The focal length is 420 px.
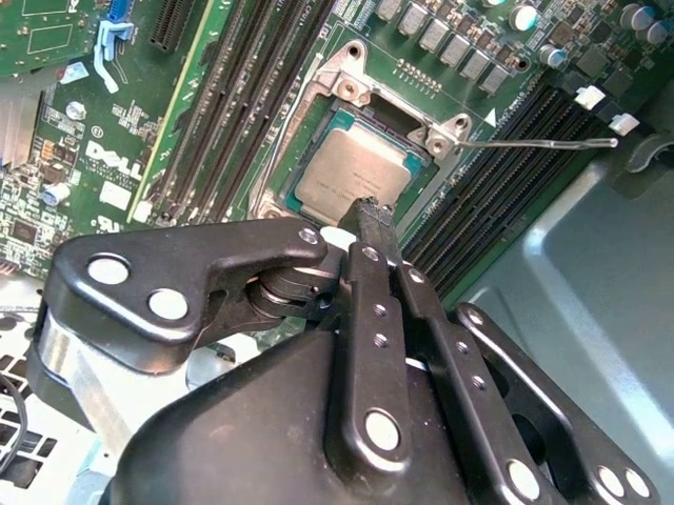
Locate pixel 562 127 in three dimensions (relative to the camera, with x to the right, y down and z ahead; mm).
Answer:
(99, -53, 180)

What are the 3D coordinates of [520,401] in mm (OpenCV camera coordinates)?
(46, 38, 103)

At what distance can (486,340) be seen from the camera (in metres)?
0.111

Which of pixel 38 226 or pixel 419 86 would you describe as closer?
pixel 419 86

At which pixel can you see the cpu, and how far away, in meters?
[348,168], 0.187 meters

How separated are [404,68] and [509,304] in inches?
4.73

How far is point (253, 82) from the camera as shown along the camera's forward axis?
0.172m

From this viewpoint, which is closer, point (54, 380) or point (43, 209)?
point (54, 380)

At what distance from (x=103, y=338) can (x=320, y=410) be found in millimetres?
37

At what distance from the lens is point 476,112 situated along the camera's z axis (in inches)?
7.12

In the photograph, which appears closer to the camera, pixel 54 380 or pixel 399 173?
pixel 54 380

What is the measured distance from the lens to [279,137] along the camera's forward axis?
18.7 cm

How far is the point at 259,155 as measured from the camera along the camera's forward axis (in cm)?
19.1

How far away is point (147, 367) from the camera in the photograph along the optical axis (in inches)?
2.67

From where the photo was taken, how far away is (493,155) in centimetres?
19.0

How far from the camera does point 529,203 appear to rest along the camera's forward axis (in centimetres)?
20.0

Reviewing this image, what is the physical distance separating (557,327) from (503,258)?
2.17 inches

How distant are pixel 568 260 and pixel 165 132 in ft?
0.589
